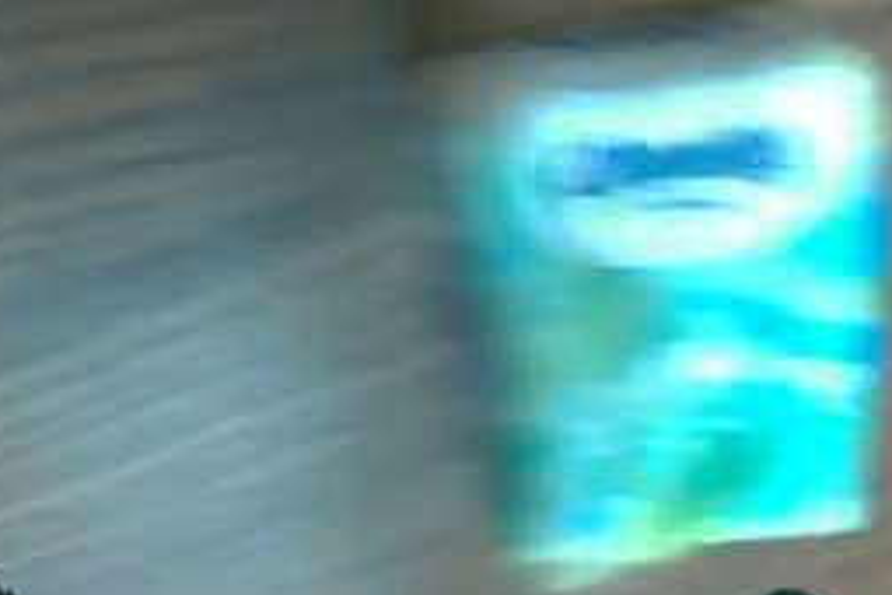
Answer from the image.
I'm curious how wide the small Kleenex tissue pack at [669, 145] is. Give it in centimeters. 5.7 centimeters.
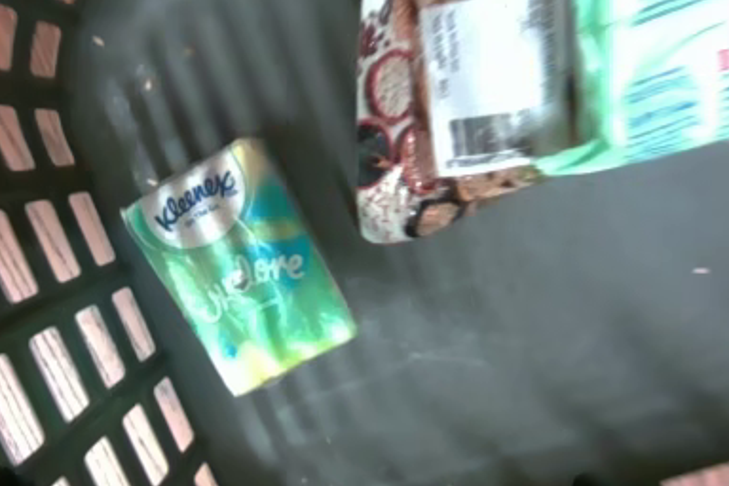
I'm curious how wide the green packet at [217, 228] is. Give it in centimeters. 5.0 centimeters.
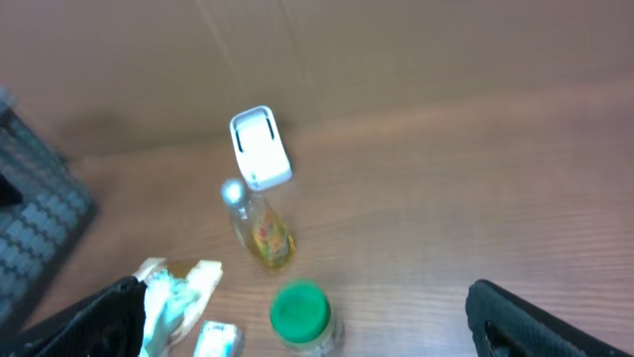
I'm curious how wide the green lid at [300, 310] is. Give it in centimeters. 6.3 centimeters.
